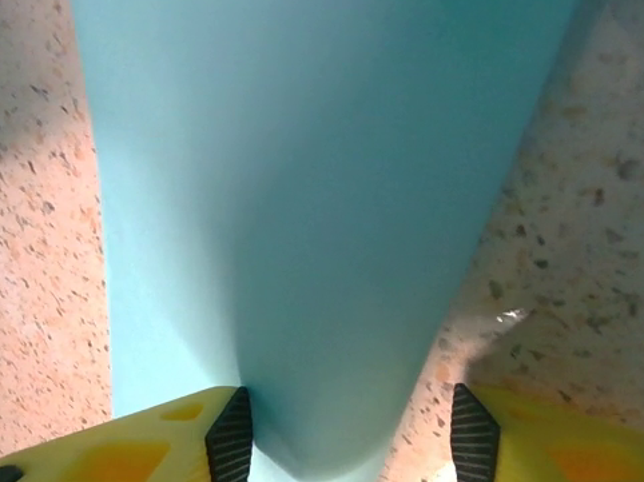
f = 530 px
Between the blue paper seen at (315, 159) and pixel (11, 122), the distance is 3.9 inches.
Seen from the camera, of pixel (290, 367) and pixel (552, 319) the further one is pixel (290, 367).
From the camera's viewpoint, the farther of the blue paper seen at (315, 159) and pixel (11, 122) is pixel (11, 122).
Pixel (352, 98) sits 3.2 inches from the camera.
The depth of pixel (468, 402) is 3.2 inches.
The depth at pixel (449, 52) is 2.8 inches.
Pixel (190, 327) lies at roughly 5.3 inches from the camera.
distance from pixel (290, 367) to pixel (352, 98) is roughly 2.5 inches
